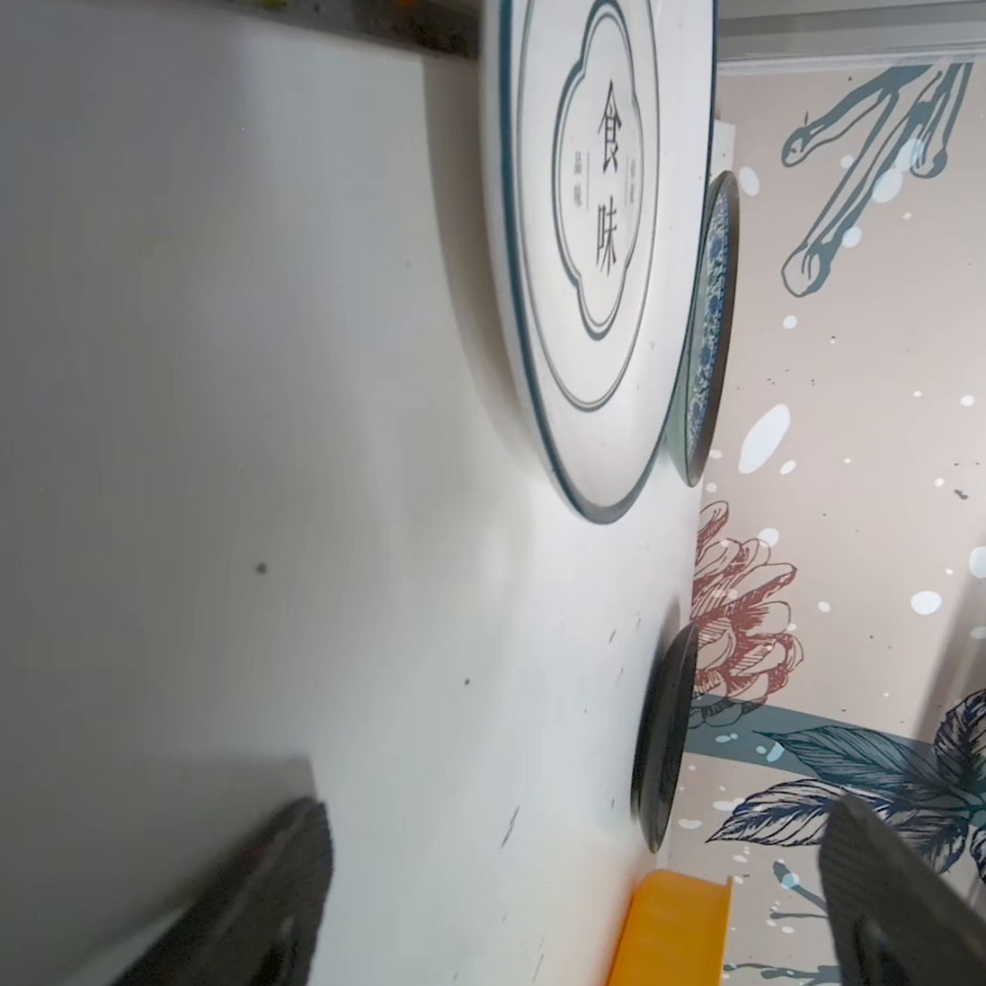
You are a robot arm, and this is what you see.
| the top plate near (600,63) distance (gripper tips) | 6.2 inches |
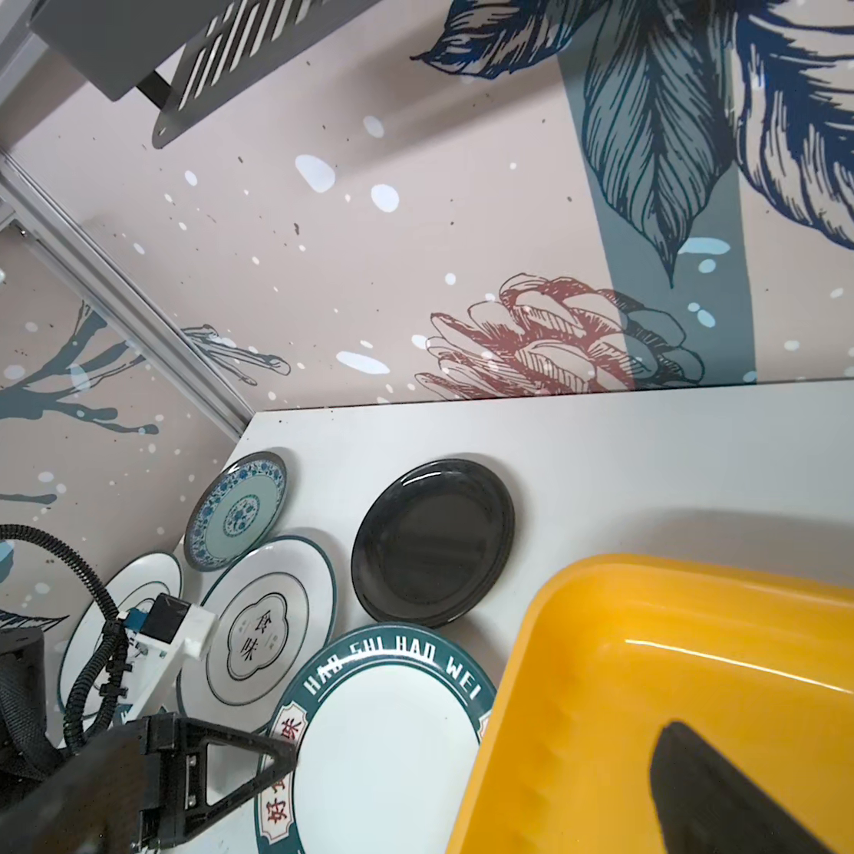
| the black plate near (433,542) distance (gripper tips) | 13.9 inches |
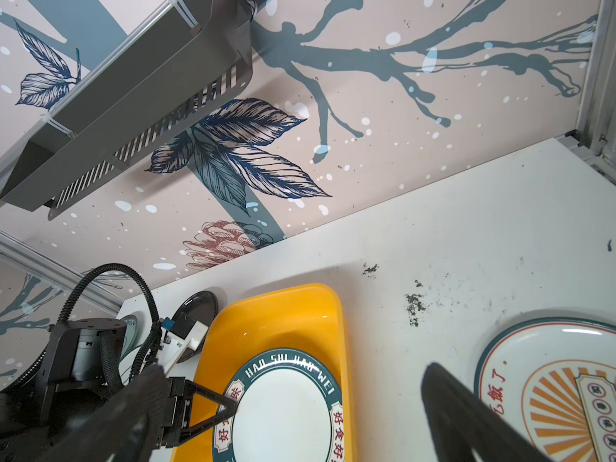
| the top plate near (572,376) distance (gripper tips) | 13.3 inches |
